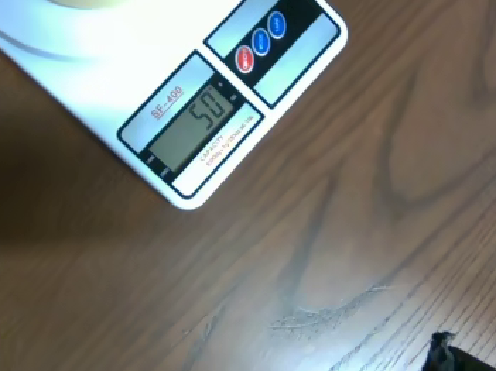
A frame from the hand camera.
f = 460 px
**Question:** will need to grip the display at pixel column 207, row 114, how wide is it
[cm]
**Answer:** 2.1 centimeters

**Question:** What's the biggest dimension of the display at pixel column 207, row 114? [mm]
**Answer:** 51 millimeters

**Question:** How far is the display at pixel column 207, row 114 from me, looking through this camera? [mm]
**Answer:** 263 millimeters

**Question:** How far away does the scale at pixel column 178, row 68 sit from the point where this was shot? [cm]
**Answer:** 26.0 centimeters

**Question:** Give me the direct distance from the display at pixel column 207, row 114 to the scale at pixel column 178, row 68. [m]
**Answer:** 0.031 meters

